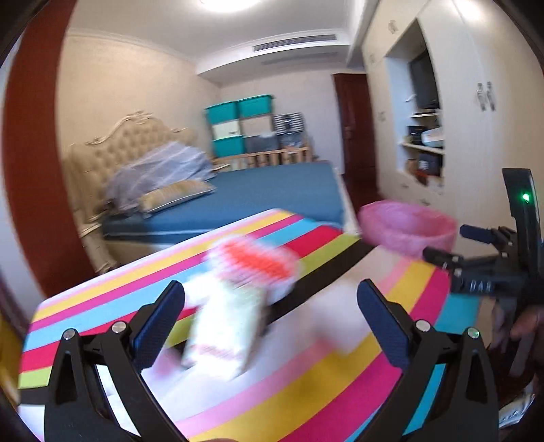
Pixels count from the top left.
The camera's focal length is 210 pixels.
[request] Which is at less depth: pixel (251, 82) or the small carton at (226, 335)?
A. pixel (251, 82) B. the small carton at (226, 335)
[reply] B
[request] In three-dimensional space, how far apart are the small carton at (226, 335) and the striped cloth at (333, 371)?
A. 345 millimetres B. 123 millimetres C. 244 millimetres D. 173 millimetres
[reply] B
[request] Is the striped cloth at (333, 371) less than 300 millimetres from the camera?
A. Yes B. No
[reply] A
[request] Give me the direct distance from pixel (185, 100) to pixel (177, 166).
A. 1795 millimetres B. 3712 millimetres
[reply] A
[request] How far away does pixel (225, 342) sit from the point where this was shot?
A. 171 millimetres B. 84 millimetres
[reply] A
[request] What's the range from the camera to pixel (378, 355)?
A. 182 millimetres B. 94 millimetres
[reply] A
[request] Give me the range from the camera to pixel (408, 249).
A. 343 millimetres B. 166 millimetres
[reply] A
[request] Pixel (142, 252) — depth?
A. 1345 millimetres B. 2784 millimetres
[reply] A
